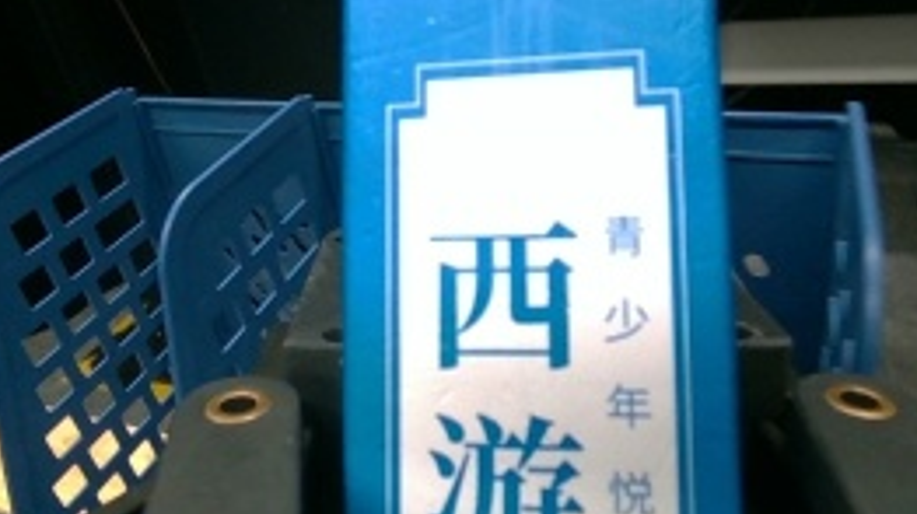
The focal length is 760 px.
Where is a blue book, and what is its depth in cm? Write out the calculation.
Location: (540, 428)
Opposite edges: (344, 220), (726, 220)
Apparent size = 726 - 344 = 382 px
True size ≈ 3.4 cm
Depth = focal length × true size / apparent size = 760 × 3.4 / 382 = 6.8 cm
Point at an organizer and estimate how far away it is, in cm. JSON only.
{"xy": [113, 302], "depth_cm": 28.5}
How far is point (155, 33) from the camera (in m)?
1.480
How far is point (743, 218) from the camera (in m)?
0.215
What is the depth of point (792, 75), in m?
1.675
